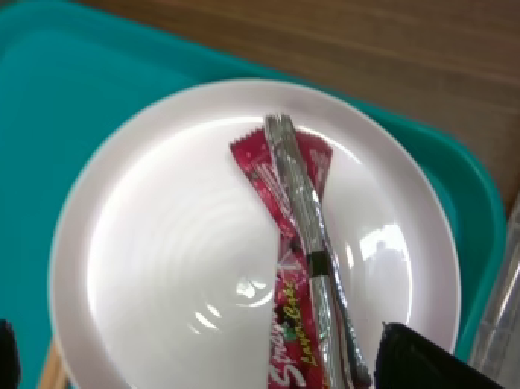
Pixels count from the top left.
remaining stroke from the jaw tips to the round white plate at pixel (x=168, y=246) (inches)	5.5
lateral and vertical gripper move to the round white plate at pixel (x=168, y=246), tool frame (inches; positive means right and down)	(-0.6, 2.7)
